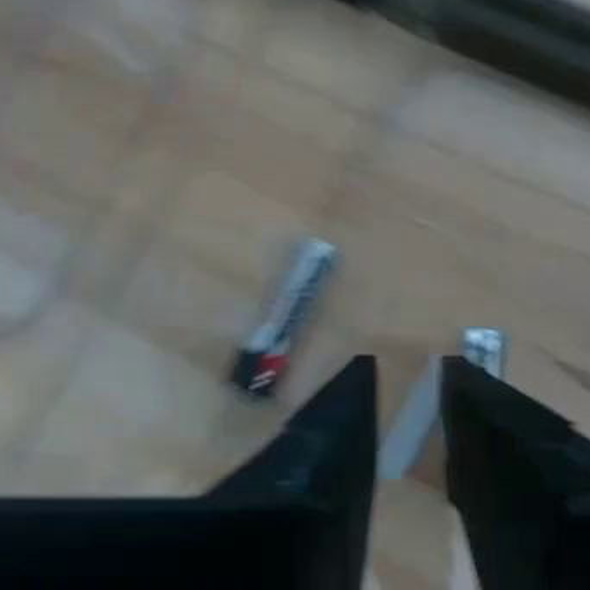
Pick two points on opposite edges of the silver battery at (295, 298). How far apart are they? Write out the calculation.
True size ≈ 5.4 cm
Edges: (245, 390), (327, 241)
Size in the image = √((327 − 245)² + (390 − 241)²) = 170 px
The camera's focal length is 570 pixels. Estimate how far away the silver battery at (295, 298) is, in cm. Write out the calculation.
Depth = focal length × true size / size in the image = 570 × 5.4 / 170 = 18.1 cm
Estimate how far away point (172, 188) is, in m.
0.191
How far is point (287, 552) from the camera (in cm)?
3.5
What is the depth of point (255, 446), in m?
0.175
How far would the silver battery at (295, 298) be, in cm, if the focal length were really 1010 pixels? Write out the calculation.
Depth = focal length × true size / size in the image = 1010 × 5.4 / 170 = 32.1 cm
